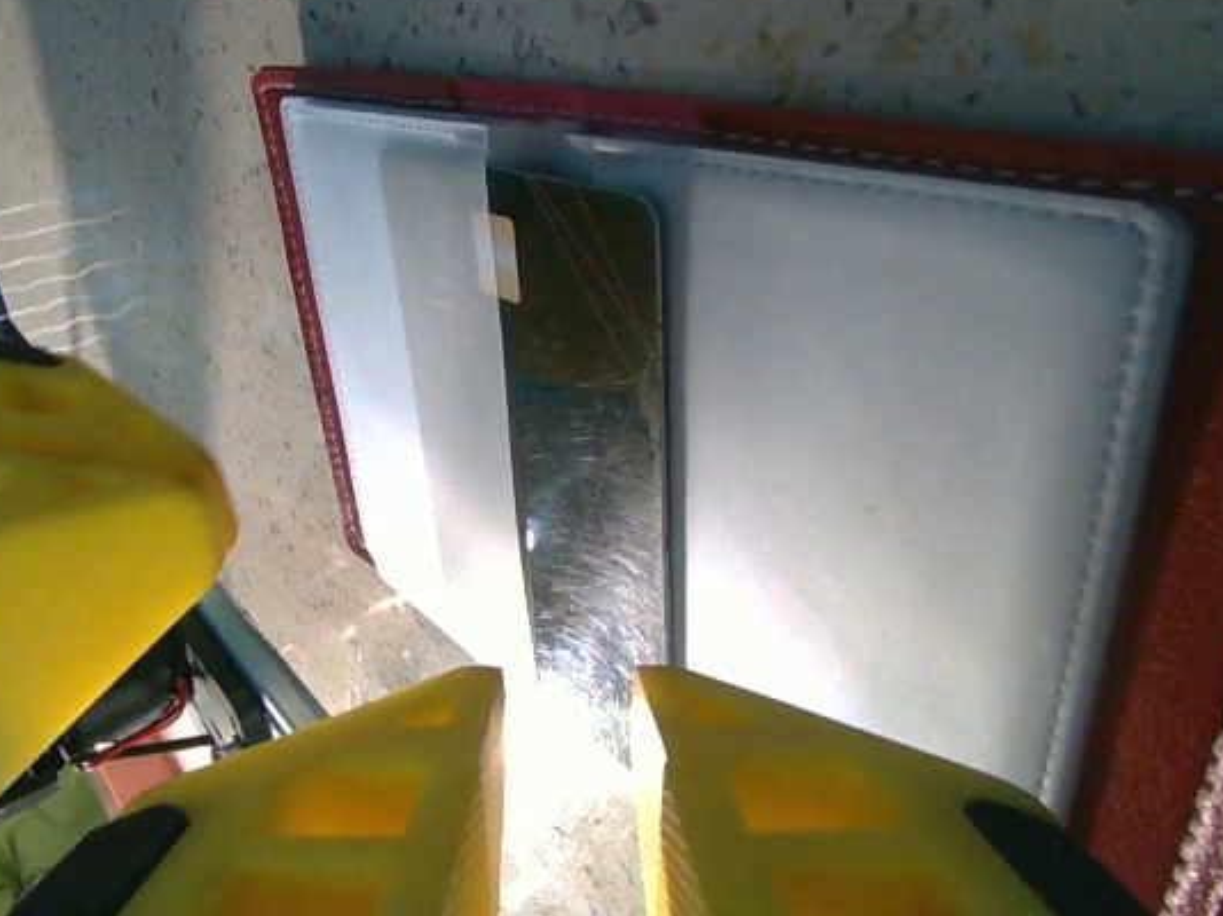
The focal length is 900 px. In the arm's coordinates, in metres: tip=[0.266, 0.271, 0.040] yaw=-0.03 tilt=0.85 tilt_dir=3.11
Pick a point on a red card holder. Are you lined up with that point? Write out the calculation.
Red card holder: at (1185, 747)
Where the gripper would land if it went straight down: (722, 605)
Error right in the image ≈ 0.046 m
Error up in the image ≈ 0.013 m (measured in the arm's xy plane; from this camera angle, the point appears below the landing spot)
Image right, in the arm's axes = (cos(yaw), sin(yaw)) = (cos(-0.03), sin(-0.03)) = (1.000, -0.030)
Image up, in the arm's axes = (-sin(yaw), cos(yaw)) = (0.030, 1.000)
Move = error right · image right + error up · image up = 0.046 · (1.000, -0.030) + 0.013 · (0.030, 1.000) = (0.046, 0.012) m
Target = tip + move = (0.266, 0.271) + (0.046, 0.012) = (0.312, 0.283) m
Length of the move = √(0.046² + 0.012²) = 0.048 m
Lined up (within 0.02 m)? 0.048 ≥ 0.02, so no
